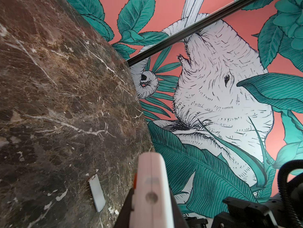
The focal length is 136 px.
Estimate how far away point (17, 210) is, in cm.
15.2
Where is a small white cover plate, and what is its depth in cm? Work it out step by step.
Position in the image: (97, 194)
Edges: (92, 177), (102, 209)
Apparent span = √((102 − 92)² + (209 − 177)²) = 34 px
Real span ≈ 6.2 cm
Distance from the camera = focal length × real span ÷ apparent span = 136 × 6.2 ÷ 34 = 24.8 cm
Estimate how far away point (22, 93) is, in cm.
19.7
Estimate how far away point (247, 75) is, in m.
0.683
